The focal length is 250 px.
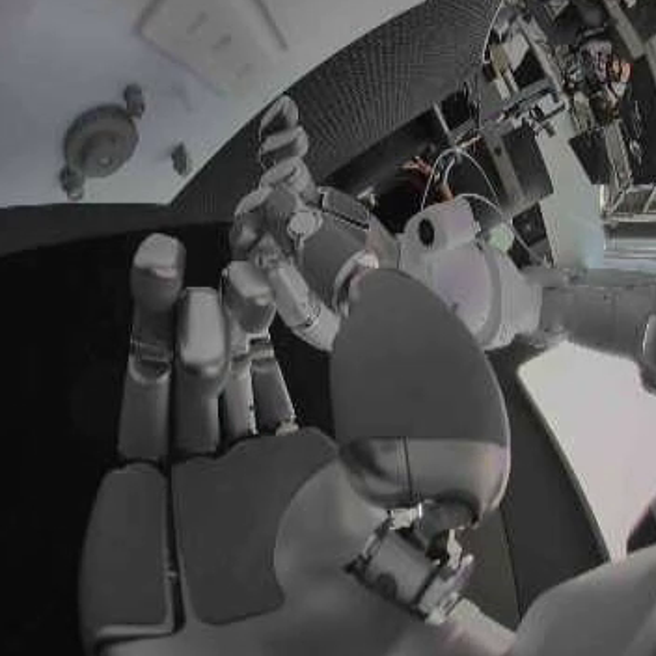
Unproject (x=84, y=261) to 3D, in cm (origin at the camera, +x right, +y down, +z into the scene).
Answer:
(-56.0, -10.4, 39.7)

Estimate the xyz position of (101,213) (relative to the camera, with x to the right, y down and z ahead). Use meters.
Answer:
(-0.260, -0.099, 0.200)

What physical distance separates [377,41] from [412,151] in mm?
1113

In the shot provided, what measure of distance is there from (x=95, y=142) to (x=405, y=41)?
35.8 cm

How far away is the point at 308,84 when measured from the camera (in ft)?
0.780

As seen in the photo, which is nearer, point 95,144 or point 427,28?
point 95,144

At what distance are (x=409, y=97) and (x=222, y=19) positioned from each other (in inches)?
17.44

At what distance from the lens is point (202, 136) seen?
21.6cm

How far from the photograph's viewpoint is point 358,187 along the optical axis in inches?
52.73

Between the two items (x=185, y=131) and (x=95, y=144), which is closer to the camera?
(x=95, y=144)

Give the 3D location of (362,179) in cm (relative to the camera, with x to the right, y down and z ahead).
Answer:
(20.7, -66.0, 130.9)

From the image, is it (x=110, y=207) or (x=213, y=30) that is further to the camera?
(x=110, y=207)

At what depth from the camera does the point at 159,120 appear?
0.153m

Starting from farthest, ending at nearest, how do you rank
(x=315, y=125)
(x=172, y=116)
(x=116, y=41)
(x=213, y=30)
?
1. (x=315, y=125)
2. (x=172, y=116)
3. (x=213, y=30)
4. (x=116, y=41)

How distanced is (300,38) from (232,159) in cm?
18.2

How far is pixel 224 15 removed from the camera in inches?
4.02

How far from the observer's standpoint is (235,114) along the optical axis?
8.47 inches

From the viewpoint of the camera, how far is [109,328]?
429mm

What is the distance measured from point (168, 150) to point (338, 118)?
287 mm

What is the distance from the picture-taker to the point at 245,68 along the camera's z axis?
161 mm

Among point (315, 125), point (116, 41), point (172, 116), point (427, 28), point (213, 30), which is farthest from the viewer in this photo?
point (315, 125)

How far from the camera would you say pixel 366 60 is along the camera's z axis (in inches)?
9.58

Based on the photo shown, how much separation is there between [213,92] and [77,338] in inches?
19.58
